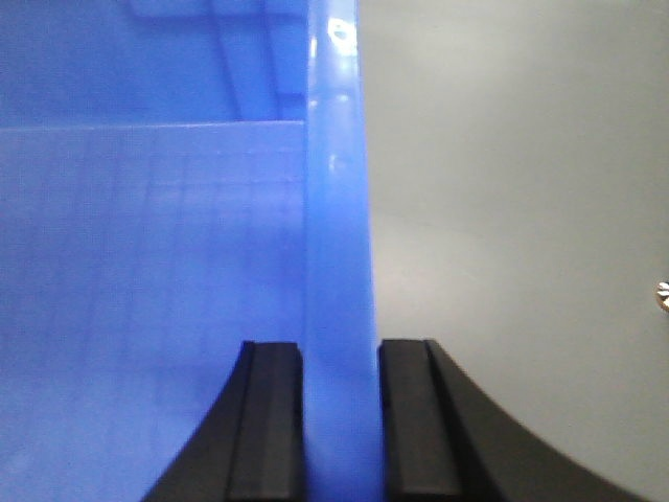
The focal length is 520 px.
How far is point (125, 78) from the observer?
0.329 meters

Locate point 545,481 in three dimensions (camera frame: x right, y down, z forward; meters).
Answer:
(0.027, 0.031, 0.066)

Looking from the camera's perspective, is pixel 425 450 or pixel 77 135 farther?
pixel 77 135

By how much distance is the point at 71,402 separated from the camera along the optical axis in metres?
0.251

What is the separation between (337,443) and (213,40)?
0.747 ft

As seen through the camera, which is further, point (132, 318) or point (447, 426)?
point (132, 318)

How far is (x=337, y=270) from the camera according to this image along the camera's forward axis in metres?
0.099

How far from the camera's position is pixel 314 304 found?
10.3 cm

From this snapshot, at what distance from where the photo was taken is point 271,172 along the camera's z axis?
33.6 cm

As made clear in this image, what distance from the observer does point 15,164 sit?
316mm

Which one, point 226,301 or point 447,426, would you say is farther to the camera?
point 226,301

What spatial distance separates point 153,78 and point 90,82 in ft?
0.129

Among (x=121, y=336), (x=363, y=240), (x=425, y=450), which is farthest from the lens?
(x=121, y=336)

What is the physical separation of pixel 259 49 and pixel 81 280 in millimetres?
156

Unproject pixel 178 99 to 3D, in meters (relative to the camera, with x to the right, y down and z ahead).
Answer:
(-0.088, -0.076, 0.291)

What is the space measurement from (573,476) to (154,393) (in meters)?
0.236

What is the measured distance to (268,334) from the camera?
0.280 m

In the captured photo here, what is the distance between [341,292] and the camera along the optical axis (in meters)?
0.097

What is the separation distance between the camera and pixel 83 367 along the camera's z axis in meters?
0.253

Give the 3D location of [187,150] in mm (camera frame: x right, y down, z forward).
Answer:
(-88, -50, 308)

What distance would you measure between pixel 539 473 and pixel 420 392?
2.9 cm

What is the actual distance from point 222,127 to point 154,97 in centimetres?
4.0

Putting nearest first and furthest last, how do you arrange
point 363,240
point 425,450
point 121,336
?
1. point 425,450
2. point 363,240
3. point 121,336
